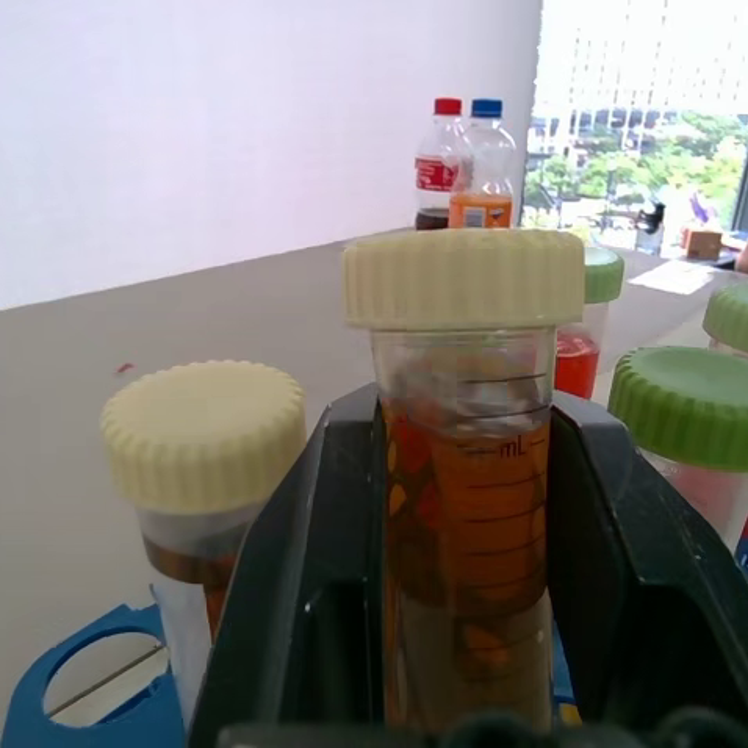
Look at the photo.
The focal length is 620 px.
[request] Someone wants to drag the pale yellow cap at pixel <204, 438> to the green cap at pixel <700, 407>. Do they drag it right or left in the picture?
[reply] right
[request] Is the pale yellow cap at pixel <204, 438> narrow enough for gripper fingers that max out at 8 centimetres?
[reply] yes
